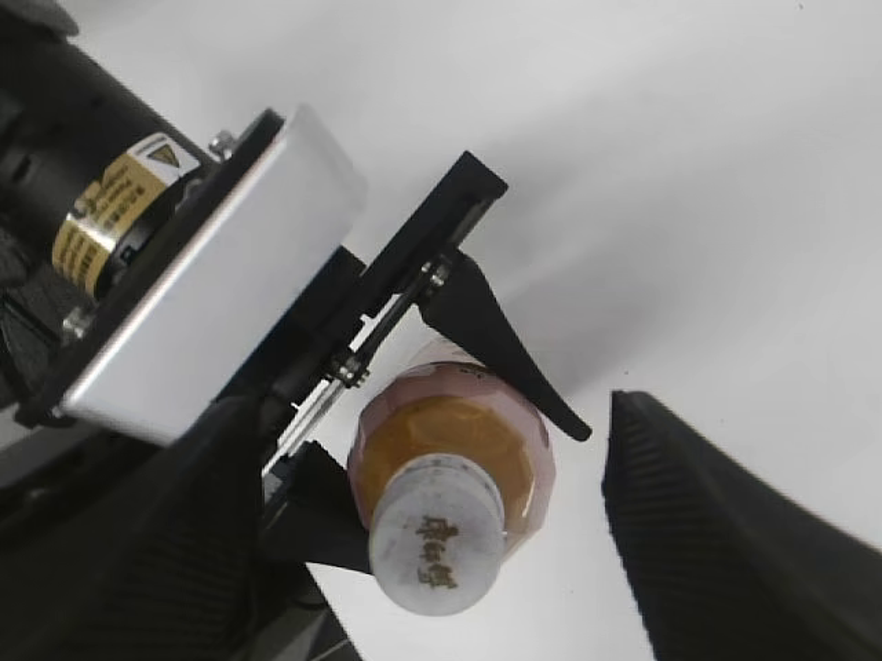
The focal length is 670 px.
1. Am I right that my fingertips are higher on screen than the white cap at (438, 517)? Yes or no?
yes
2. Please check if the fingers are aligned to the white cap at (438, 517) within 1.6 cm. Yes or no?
no
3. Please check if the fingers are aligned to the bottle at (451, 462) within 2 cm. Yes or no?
no
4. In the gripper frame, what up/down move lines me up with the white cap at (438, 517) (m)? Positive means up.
-0.033
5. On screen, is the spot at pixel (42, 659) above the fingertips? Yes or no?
no
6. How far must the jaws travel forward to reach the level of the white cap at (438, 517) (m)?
0.019
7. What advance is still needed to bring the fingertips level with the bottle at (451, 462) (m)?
0.037
